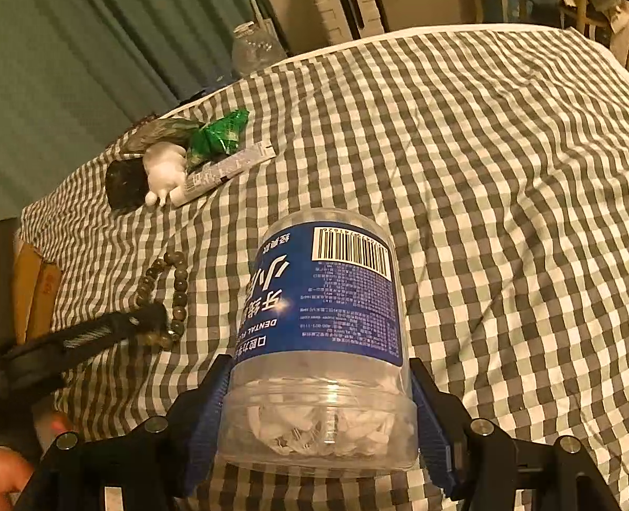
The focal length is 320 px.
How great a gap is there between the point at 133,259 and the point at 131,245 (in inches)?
0.89

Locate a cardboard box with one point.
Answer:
(31, 288)

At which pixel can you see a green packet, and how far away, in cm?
(217, 135), 31.0 cm

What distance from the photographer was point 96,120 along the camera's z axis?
4.223 feet

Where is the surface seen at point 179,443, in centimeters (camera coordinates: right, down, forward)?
(-3.3, 4.5, 6.4)

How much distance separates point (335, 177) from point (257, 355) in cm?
19.4

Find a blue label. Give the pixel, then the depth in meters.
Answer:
[325,314], 0.094 meters

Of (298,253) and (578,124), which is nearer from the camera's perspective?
(298,253)

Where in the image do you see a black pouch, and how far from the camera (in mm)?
[125, 180], 330 mm

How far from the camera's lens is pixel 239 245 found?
0.836ft

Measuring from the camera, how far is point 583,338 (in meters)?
0.137

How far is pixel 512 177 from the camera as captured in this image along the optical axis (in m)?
0.199

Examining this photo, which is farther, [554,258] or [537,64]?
[537,64]

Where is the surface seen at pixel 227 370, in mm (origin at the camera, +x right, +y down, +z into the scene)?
(-28, 37, 98)

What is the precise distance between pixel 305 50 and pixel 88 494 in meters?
2.022

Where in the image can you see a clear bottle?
(257, 49)

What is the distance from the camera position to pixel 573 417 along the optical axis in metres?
0.119

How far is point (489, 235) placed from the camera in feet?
0.622

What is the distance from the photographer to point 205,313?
0.774 feet

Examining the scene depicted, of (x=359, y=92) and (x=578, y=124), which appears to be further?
(x=359, y=92)

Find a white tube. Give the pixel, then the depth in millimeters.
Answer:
(228, 172), 296 millimeters

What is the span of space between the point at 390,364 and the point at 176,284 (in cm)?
21.9

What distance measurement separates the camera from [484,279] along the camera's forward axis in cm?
18.0
